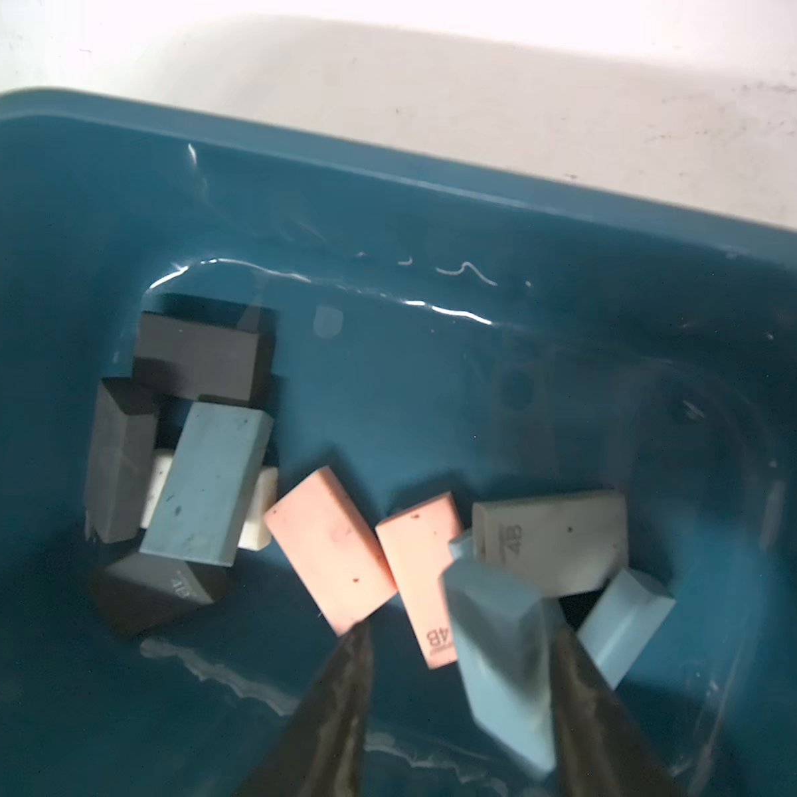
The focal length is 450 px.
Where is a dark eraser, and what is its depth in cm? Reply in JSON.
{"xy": [194, 360], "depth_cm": 14.7}
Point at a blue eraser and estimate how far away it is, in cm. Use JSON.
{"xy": [198, 519], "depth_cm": 13.0}
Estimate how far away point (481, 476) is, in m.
0.143
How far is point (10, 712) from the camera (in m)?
0.126
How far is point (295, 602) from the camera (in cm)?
15.3
